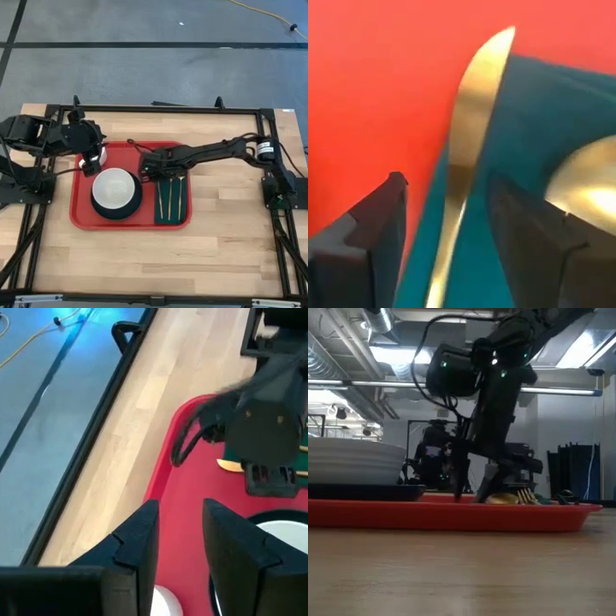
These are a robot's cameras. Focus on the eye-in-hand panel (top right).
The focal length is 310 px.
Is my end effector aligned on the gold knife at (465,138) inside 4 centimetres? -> yes
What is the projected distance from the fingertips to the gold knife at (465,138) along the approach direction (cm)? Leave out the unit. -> 0.7
